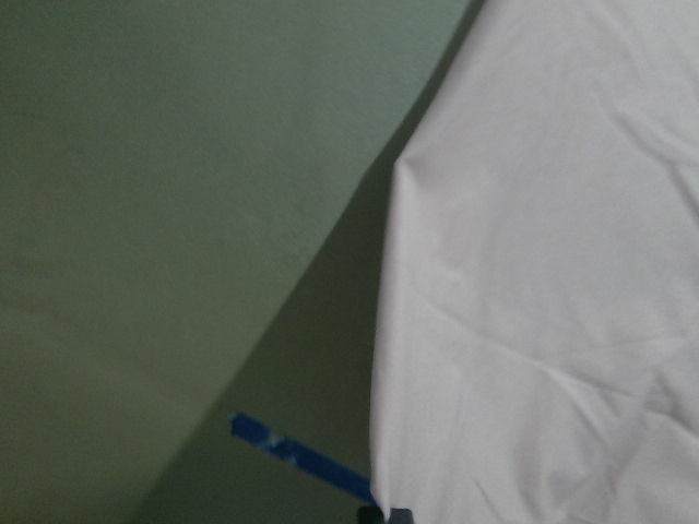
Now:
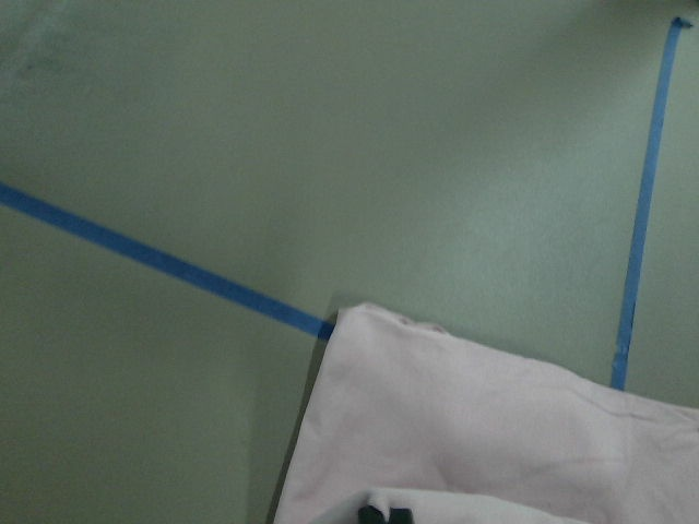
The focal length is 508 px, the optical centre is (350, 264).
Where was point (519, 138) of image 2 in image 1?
out of view
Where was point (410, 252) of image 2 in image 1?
out of view
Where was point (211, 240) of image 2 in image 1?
out of view
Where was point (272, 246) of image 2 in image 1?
out of view
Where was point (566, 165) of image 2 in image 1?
out of view
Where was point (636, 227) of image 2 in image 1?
out of view
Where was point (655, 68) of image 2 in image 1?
out of view
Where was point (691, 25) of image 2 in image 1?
out of view
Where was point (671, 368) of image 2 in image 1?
out of view
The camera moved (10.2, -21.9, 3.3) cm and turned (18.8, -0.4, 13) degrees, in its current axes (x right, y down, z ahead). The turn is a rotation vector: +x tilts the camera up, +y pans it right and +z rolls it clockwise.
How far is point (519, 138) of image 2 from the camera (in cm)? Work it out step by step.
Same point in image 1: out of view, so can't triangulate
Depth ≈ 34.7 cm
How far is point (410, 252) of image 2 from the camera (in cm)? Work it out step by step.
Same point in image 1: out of view, so can't triangulate
Depth ≈ 30.7 cm
